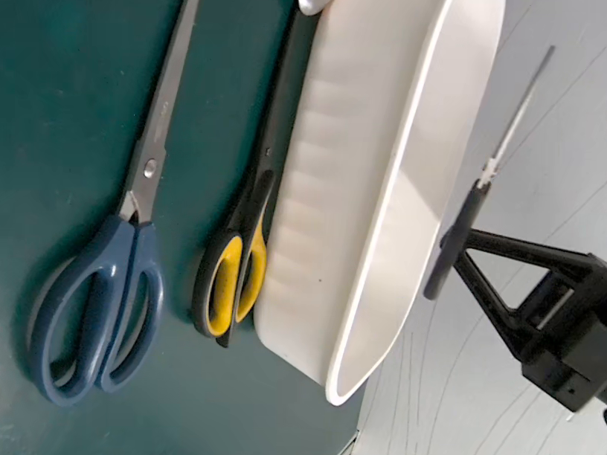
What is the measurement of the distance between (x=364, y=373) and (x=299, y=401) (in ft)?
0.42

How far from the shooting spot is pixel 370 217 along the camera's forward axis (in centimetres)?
26.1

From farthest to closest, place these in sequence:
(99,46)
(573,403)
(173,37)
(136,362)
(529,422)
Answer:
(529,422) → (573,403) → (136,362) → (173,37) → (99,46)

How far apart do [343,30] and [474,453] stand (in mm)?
626

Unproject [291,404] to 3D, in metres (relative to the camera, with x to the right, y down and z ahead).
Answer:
(-0.014, 0.145, 0.442)

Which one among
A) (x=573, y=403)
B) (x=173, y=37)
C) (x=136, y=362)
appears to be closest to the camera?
(x=173, y=37)

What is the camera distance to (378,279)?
40.8 cm

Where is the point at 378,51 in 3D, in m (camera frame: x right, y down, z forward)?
(0.032, -0.078, 0.254)

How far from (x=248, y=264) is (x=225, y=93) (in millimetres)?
106

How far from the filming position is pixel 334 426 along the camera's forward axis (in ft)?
2.01

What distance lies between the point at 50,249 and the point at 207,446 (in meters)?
0.21

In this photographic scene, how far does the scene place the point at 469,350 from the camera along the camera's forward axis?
72.3 cm

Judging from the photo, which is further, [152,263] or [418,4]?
[418,4]

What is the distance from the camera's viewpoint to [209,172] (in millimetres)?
227

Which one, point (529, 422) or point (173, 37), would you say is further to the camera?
point (529, 422)

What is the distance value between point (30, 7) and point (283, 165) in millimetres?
173

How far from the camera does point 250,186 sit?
0.842 ft

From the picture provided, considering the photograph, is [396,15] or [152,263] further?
[396,15]

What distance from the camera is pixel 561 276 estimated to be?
0.32 meters

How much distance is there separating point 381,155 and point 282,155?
56 millimetres

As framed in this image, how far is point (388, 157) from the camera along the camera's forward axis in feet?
0.83

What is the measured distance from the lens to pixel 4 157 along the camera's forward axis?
0.13 m

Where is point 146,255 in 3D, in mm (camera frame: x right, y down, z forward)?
(-63, 10, 189)
